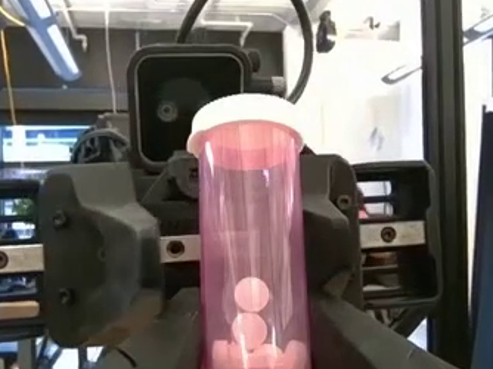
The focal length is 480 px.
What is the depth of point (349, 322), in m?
0.085
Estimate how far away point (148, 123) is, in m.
0.199
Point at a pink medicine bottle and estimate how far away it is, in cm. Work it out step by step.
Pixel: (254, 253)
Opposite edges: (200, 246), (303, 242)
Apparent span = √((303 - 200)² + (246 - 242)²) = 103 px
Physical span ≈ 2.1 cm
Distance from the camera = focal length × physical span / apparent span = 480 × 2.1 / 103 = 9.8 cm
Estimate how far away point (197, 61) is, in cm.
19.5
